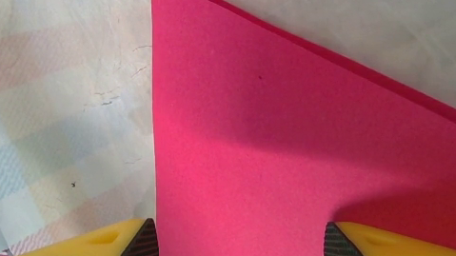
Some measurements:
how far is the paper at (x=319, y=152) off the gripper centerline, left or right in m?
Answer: About 0.017 m to the right.
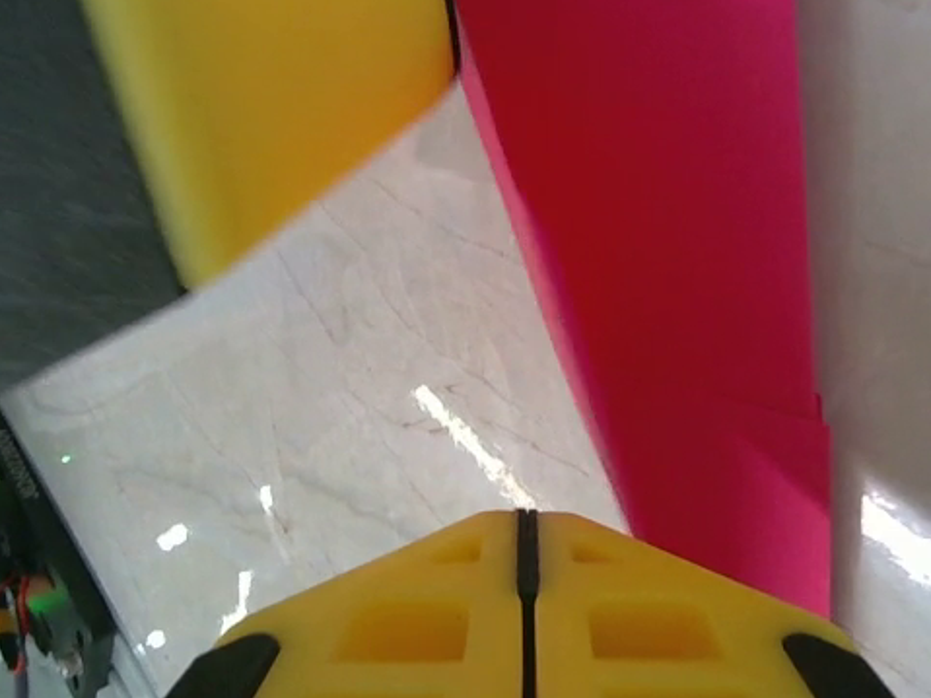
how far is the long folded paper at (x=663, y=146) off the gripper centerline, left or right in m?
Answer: About 0.019 m to the right.
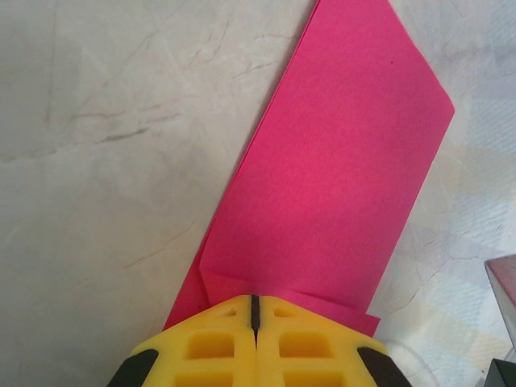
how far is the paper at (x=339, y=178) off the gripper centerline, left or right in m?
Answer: About 0.028 m to the right.
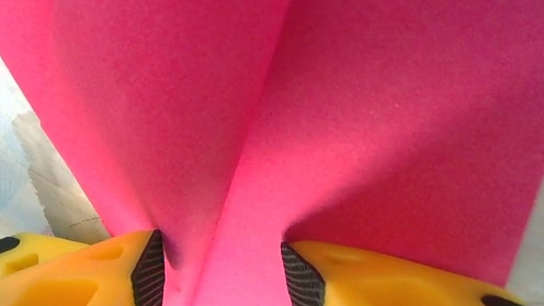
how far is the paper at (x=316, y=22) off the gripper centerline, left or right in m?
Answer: About 0.010 m to the right.
